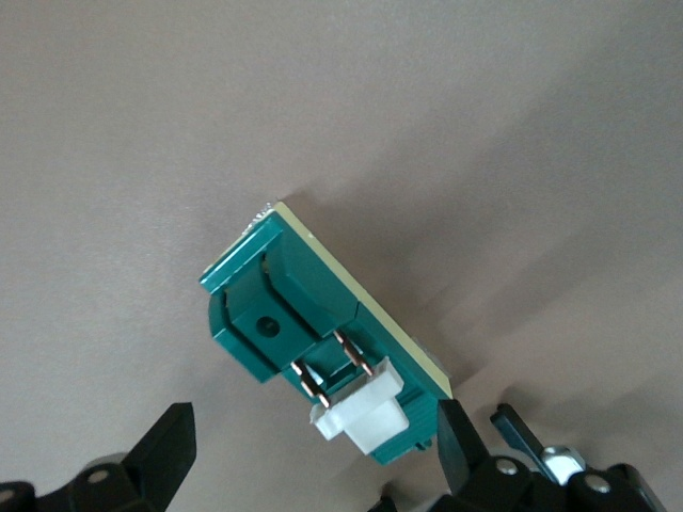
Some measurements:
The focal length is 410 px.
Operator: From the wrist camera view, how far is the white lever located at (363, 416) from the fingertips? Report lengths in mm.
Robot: 19
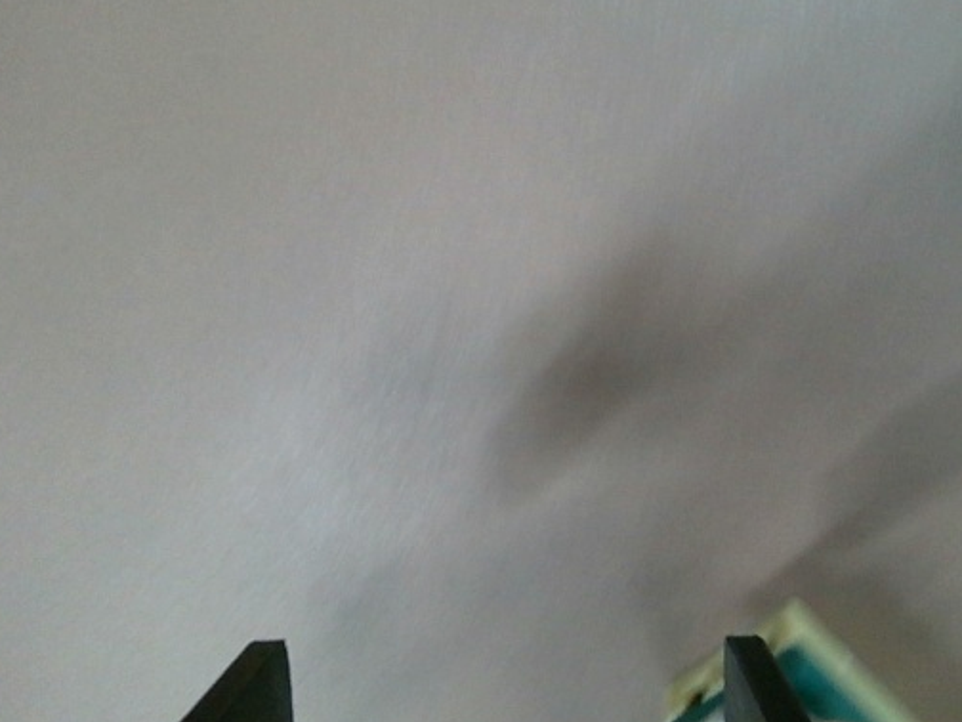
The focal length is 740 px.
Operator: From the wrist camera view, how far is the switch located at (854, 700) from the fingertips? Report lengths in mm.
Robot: 85
